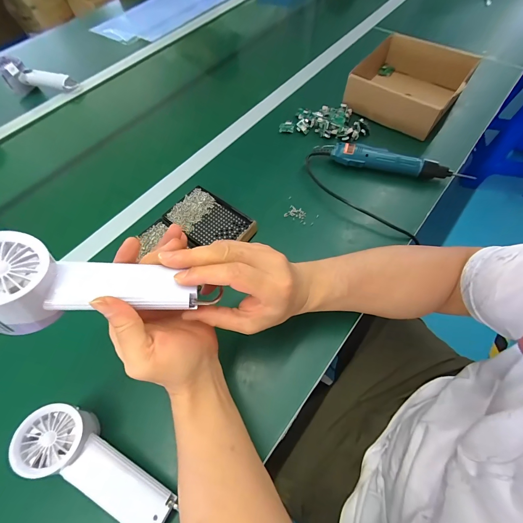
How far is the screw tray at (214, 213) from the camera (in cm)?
46.2
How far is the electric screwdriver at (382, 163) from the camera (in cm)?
50.2
